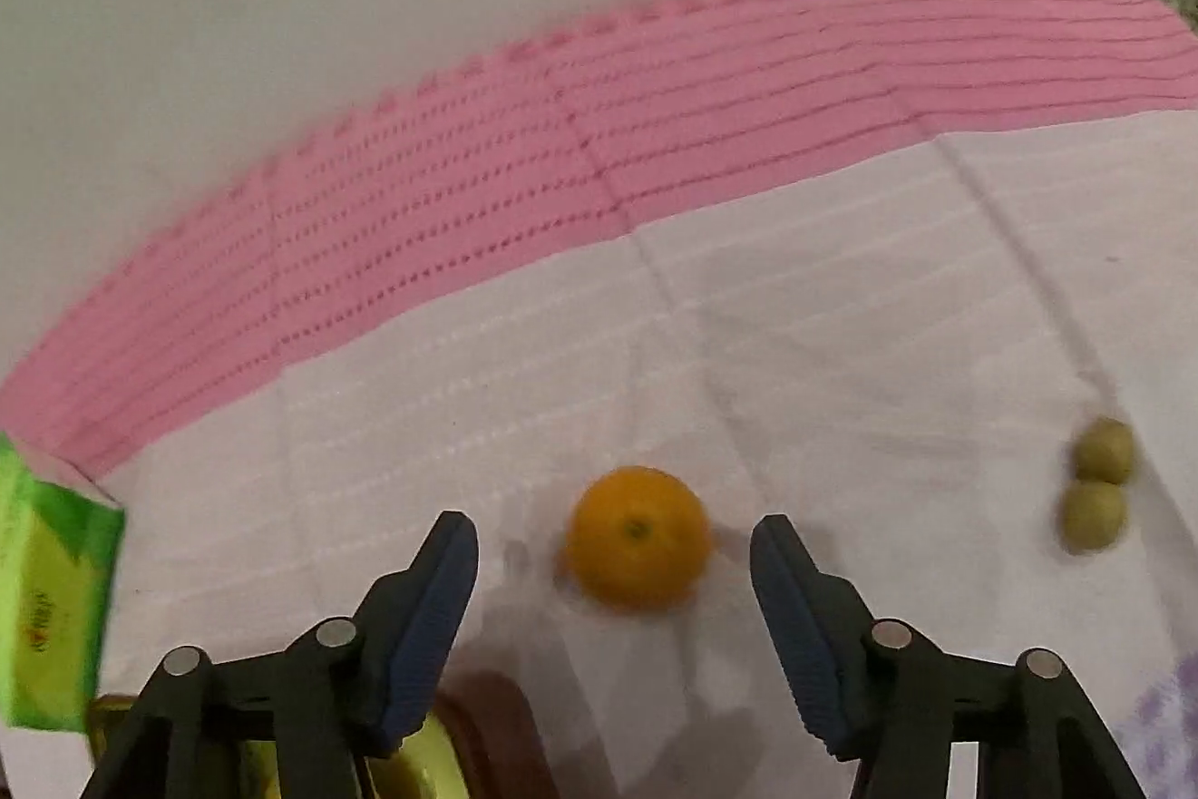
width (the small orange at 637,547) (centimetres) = 3.7
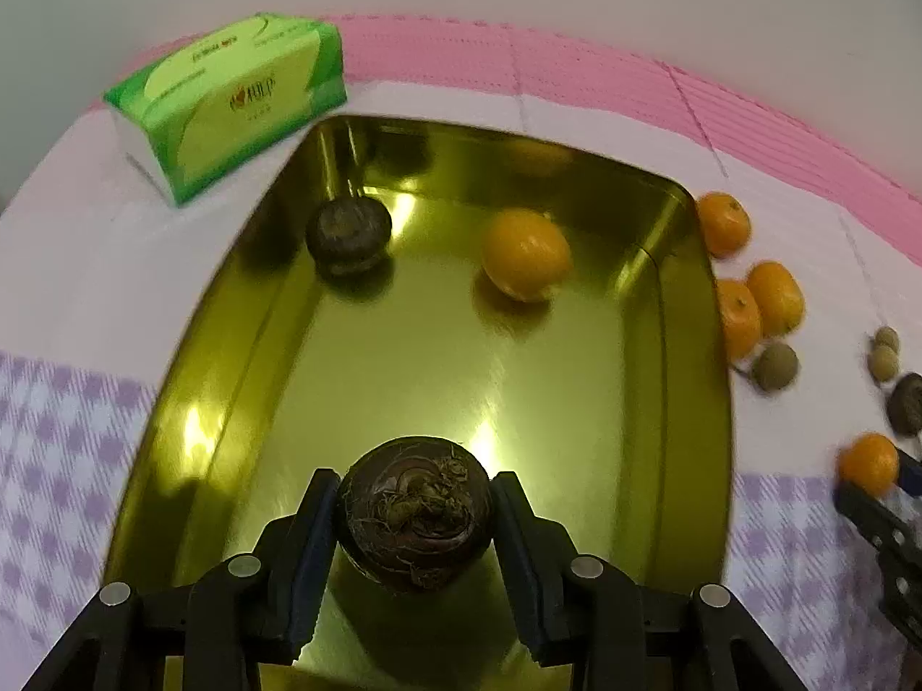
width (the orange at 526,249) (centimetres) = 3.6
